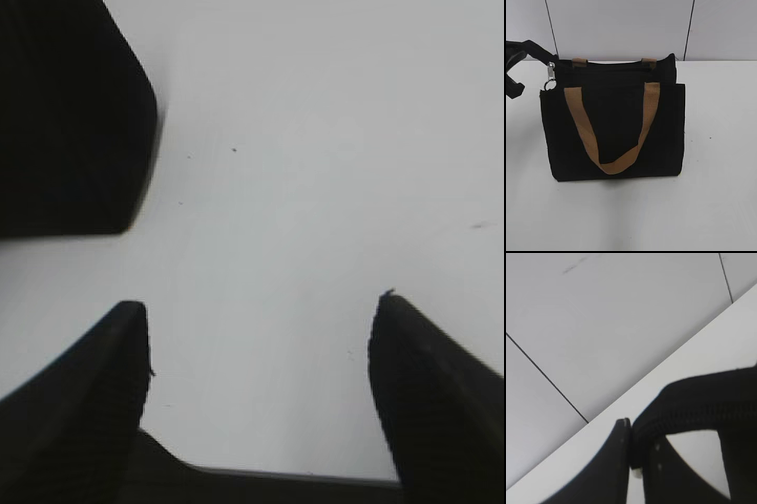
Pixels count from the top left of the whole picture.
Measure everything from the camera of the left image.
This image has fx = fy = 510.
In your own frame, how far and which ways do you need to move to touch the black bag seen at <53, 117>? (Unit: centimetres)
left 13.0 cm / up 0.2 cm / forward 24.3 cm

